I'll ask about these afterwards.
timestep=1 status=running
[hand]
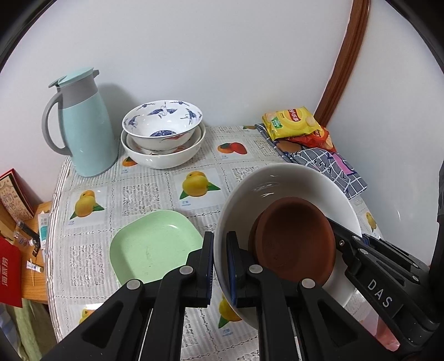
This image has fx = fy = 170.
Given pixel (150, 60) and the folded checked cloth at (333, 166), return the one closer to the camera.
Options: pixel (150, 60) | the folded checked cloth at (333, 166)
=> pixel (150, 60)
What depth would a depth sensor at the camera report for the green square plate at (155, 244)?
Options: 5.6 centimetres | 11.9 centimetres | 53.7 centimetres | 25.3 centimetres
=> 25.3 centimetres
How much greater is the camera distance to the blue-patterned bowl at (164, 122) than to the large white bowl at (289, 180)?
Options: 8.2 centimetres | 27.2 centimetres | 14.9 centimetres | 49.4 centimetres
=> 27.2 centimetres
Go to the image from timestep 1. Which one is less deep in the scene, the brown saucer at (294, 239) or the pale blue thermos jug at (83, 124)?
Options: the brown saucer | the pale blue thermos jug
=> the brown saucer
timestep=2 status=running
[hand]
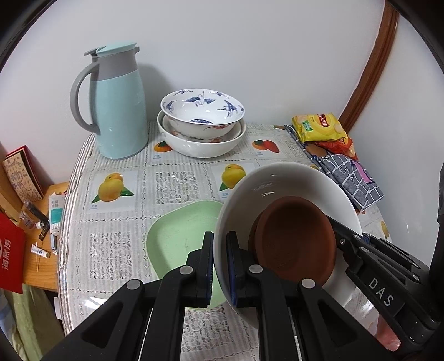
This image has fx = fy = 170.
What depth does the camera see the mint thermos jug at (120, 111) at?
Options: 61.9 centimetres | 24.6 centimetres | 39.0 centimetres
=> 24.6 centimetres
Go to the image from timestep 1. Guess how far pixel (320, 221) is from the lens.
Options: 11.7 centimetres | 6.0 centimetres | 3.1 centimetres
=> 11.7 centimetres
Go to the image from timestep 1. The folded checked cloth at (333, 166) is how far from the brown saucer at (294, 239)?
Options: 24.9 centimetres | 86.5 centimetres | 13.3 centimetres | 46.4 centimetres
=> 46.4 centimetres
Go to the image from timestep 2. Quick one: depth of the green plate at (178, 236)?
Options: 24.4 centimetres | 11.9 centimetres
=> 24.4 centimetres
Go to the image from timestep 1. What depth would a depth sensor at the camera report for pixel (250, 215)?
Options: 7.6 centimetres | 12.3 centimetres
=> 12.3 centimetres
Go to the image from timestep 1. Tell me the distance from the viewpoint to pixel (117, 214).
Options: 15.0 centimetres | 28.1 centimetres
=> 28.1 centimetres
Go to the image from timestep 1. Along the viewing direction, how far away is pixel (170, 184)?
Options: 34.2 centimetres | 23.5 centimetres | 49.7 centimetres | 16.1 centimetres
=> 34.2 centimetres
